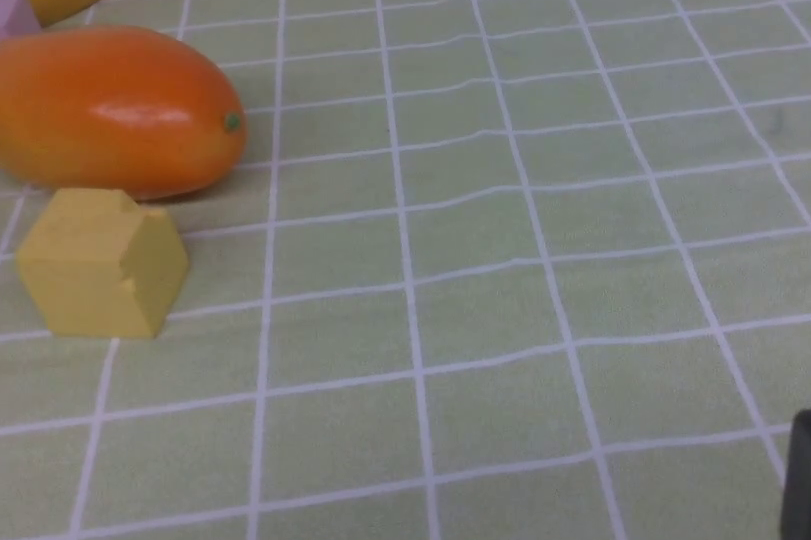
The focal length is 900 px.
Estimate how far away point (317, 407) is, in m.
0.274
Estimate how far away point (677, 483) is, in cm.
24.9
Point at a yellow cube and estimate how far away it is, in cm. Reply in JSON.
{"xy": [104, 262], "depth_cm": 27.6}
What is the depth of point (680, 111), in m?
0.376
